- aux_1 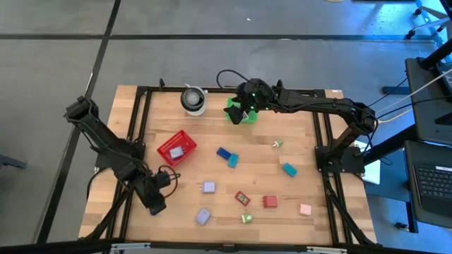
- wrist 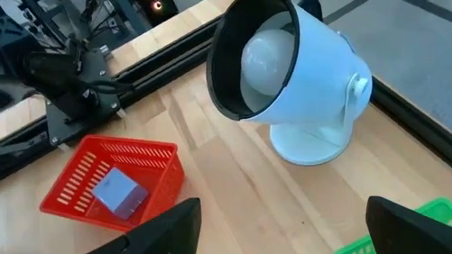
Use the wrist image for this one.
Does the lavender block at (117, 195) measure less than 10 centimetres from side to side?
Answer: Yes
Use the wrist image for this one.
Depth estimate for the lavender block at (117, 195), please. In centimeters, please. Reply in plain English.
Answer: Around 36.8 centimetres.
